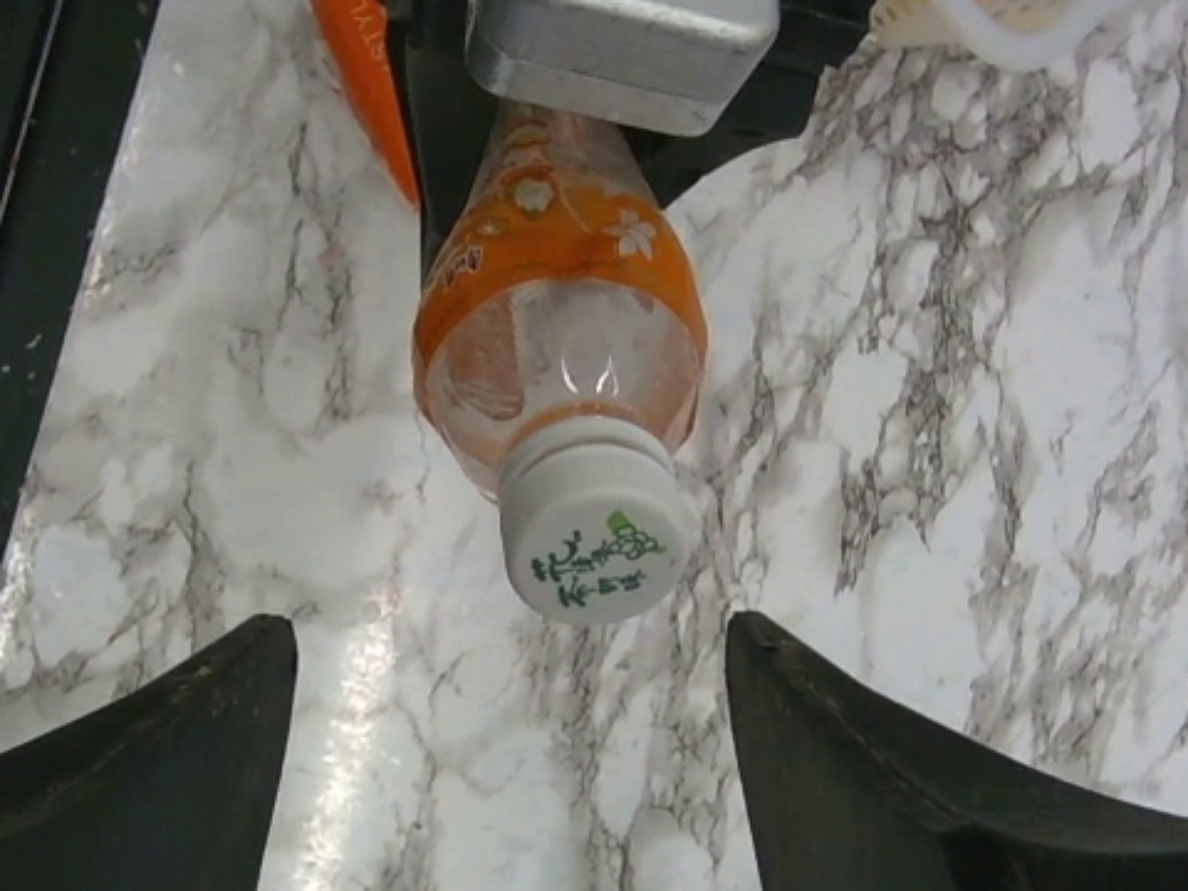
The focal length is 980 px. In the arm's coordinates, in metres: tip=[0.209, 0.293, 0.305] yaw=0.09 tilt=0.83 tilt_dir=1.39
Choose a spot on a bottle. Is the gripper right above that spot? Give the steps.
Bottle: pixel (558, 332)
Where the gripper would land: (348, 505)
Gap right in the picture ≈ 0.015 m
Gap up in the picture ≈ 0.049 m
Picture right, in the arm's axes = (cos(yaw), sin(yaw)) = (cos(0.09), sin(0.09)) = (0.996, 0.090)
Picture up, in the arm's axes = (-sin(yaw), cos(yaw)) = (-0.090, 0.996)
Move = gap right · picture right + gap up · picture up = 0.015 · (0.996, 0.090) + 0.049 · (-0.090, 0.996) = (0.011, 0.050) m
New position = tip + move = (0.209, 0.293) + (0.011, 0.050) = (0.220, 0.343) m
Length of the move = √(0.011² + 0.050²) = 0.051 m
Lined up (within 0.02 m)? 0.051 ≥ 0.02, so no
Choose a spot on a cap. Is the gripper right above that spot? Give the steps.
Cap: pixel (597, 528)
Where the gripper would land: (348, 505)
Gap right in the picture ≈ 0.015 m
Gap up in the picture ≈ 0.017 m (measured parallel to the ground, though from here the point appears below the landing spot)
Picture right, in the arm's axes = (cos(yaw), sin(yaw)) = (cos(0.09), sin(0.09)) = (0.996, 0.090)
Picture up, in the arm's axes = (-sin(yaw), cos(yaw)) = (-0.090, 0.996)
Move = gap right · picture right + gap up · picture up = 0.015 · (0.996, 0.090) + 0.017 · (-0.090, 0.996) = (0.013, 0.018) m
New position = tip + move = (0.209, 0.293) + (0.013, 0.018) = (0.222, 0.311) m
Length of the move = √(0.013² + 0.018²) = 0.022 m
Lined up (within 0.02 m)? 0.022 ≥ 0.02, so no
